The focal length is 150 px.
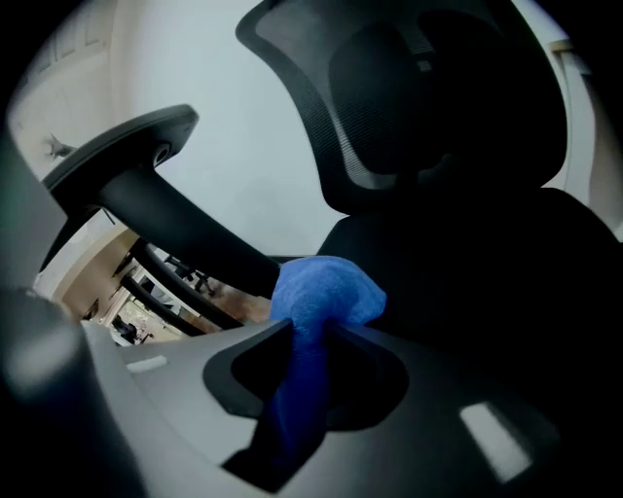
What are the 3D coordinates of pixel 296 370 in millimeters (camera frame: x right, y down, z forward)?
(-11, 88, 85)

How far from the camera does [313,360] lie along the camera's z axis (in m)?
0.087

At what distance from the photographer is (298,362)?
8.7 cm

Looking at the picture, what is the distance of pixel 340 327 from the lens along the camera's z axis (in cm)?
8.2

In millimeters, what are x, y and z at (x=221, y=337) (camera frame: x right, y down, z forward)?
(-45, 45, 59)

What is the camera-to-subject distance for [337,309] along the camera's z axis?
0.099 metres

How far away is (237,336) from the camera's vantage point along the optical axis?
0.206 feet

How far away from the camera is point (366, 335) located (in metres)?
0.069

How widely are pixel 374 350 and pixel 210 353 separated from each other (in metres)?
0.071

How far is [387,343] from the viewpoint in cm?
5.8

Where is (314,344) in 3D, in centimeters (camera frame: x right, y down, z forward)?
(0.2, 6.8, 9.0)

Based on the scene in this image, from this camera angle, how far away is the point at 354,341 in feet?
0.218

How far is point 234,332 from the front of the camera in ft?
0.219
